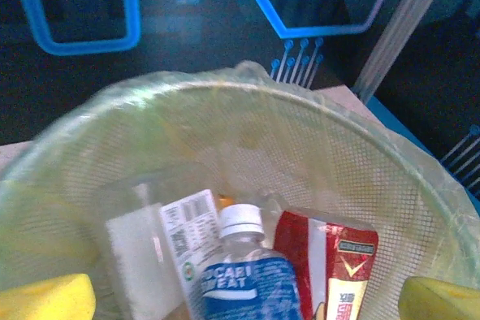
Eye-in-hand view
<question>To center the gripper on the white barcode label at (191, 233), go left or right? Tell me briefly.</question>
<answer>left</answer>
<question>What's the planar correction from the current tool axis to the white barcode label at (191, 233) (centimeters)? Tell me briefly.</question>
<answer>Go 3.8 cm to the left and 6.5 cm down.</answer>
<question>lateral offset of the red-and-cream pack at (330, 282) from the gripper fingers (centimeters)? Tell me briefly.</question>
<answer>About 5.7 cm to the right.</answer>
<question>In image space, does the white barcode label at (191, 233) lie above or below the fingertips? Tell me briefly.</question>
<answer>In the image, the white barcode label at (191, 233) is above the fingertips.</answer>
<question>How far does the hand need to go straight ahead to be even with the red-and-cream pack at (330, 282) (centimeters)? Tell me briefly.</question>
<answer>The red-and-cream pack at (330, 282): 8.8 cm.</answer>
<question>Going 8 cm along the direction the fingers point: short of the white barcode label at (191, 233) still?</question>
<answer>Yes</answer>
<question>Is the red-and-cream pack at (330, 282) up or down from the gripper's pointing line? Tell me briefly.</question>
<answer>Move the gripper down.</answer>
